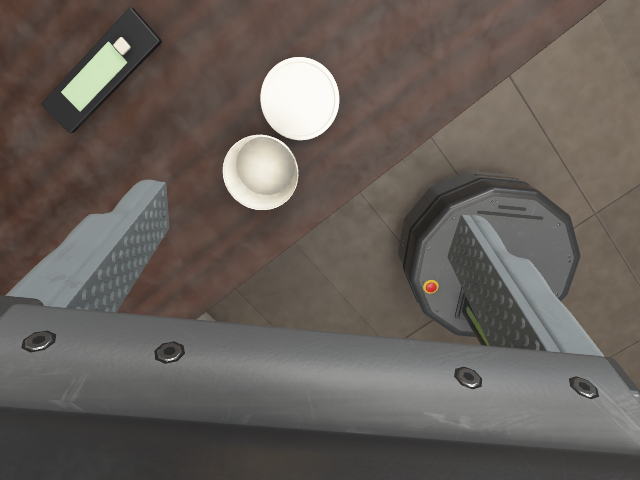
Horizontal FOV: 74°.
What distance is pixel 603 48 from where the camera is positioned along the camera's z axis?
1.308 metres

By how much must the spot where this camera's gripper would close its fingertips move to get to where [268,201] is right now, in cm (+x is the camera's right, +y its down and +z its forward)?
(-6.9, -4.6, 42.3)

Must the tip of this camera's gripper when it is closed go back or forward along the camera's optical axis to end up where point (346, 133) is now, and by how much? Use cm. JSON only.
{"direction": "forward", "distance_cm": 41.5}

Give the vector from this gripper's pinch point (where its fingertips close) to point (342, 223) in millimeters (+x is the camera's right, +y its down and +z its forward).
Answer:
(84, -52, 1358)

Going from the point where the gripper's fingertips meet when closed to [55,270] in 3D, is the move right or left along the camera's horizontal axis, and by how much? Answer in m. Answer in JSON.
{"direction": "left", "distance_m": 0.062}

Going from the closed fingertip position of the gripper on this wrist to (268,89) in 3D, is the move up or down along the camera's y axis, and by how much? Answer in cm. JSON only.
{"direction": "up", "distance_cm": 19.0}

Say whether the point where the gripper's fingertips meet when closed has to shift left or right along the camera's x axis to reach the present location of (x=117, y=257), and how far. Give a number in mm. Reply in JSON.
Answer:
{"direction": "left", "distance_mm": 54}

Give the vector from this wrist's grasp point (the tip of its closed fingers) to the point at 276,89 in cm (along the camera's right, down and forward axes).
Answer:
(-5.5, -19.0, 38.9)

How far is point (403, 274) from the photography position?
1591 mm

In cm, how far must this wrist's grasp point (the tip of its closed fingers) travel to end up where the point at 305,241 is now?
138.5

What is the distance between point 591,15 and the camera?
4.186 feet

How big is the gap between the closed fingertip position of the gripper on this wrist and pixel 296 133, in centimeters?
43.2

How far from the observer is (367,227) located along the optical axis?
1526 mm

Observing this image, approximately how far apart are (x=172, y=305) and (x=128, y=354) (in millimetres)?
650

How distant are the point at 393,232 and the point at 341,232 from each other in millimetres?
189

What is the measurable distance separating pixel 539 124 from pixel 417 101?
1.038 m

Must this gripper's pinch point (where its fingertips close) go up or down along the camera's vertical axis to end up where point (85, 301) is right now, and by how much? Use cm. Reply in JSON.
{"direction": "down", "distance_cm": 2.2}

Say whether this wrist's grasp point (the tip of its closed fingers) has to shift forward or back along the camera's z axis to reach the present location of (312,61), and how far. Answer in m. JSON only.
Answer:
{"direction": "forward", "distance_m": 0.374}

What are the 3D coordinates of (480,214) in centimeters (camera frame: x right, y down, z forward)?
(47.0, -7.5, 123.3)

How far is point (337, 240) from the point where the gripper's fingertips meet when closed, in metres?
1.383
